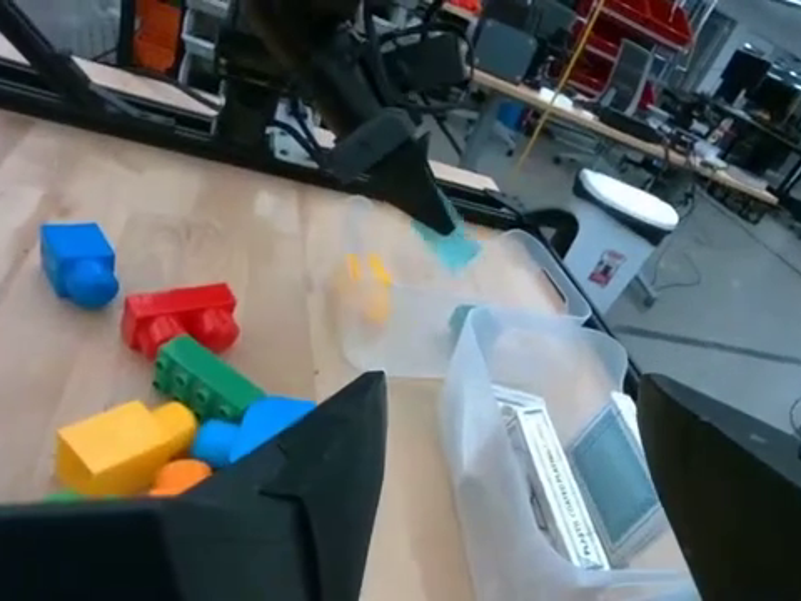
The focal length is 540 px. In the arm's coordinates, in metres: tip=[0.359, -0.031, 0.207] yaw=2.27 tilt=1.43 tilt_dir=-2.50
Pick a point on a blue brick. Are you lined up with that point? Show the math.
Blue brick: pixel (77, 264)
Going straight down, the gripper lands: below the picture
Gap right in the picture ≈ -0.213 m
Gap up in the picture ≈ 0.220 m
Picture right, in the arm's axes = (cos(yaw), sin(yaw)) = (cos(2.27), sin(2.27)) = (-0.644, 0.765)
Picture up, in the arm's axes = (-sin(yaw), cos(yaw)) = (-0.765, -0.644)
Move = gap right × picture right + gap up × picture up = -0.213 × (-0.644, 0.765) + 0.220 × (-0.765, -0.644) = (-0.031, -0.305) m
Goal = tip + move = (0.359, -0.031) + (-0.031, -0.305) = (0.328, -0.336) m
Length of the move = √((-0.031)² + (-0.305)²) = 0.307 m
Lined up (within 0.02 m)? 0.307 ≥ 0.02, so no
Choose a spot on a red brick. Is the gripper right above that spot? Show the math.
Red brick: pixel (181, 314)
Going straight down, the gripper lands: below the picture
Gap right in the picture ≈ -0.143 m
Gap up in the picture ≈ 0.208 m
Picture right, in the arm's axes = (cos(yaw), sin(yaw)) = (cos(2.27), sin(2.27)) = (-0.644, 0.765)
Picture up, in the arm's axes = (-sin(yaw), cos(yaw)) = (-0.765, -0.644)
Move = gap right × picture right + gap up × picture up = -0.143 × (-0.644, 0.765) + 0.208 × (-0.765, -0.644) = (-0.067, -0.243) m
Goal = tip + move = (0.359, -0.031) + (-0.067, -0.243) = (0.292, -0.274) m
Length of the move = √((-0.067)² + (-0.243)²) = 0.252 m
Lined up (within 0.02 m)? 0.252 ≥ 0.02, so no
